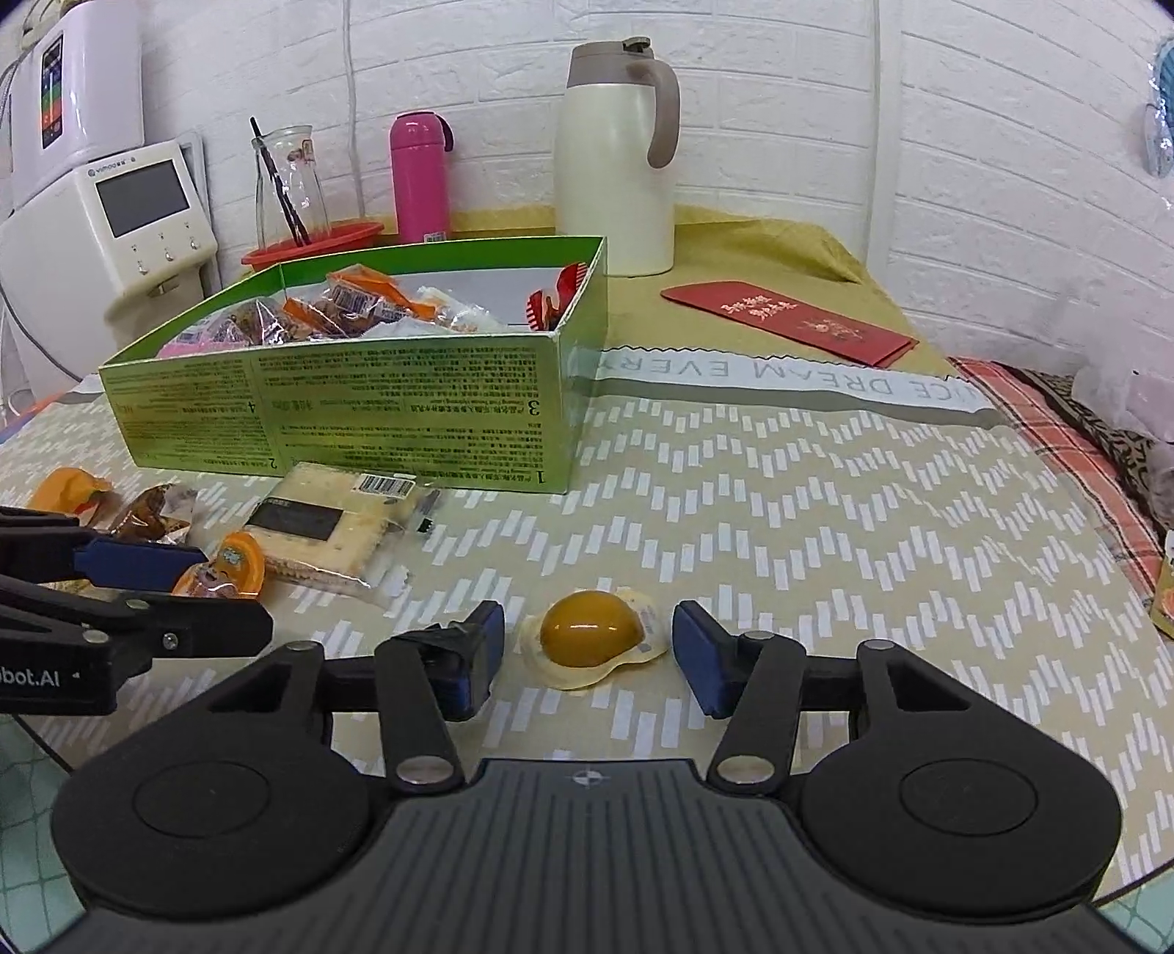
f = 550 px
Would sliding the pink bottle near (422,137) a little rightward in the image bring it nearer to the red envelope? Yes
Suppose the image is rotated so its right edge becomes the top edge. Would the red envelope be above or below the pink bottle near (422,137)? Above
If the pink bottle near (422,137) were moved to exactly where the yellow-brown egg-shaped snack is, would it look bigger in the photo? Yes
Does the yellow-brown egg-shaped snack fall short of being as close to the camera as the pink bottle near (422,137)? No
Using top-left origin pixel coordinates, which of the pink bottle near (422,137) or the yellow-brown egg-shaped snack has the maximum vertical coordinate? The yellow-brown egg-shaped snack
